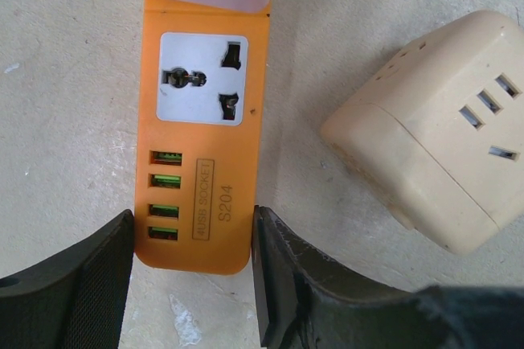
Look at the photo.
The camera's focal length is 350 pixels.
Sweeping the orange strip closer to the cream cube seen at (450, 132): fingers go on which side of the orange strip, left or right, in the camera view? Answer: left
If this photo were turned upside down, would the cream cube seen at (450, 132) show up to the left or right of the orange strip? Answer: left
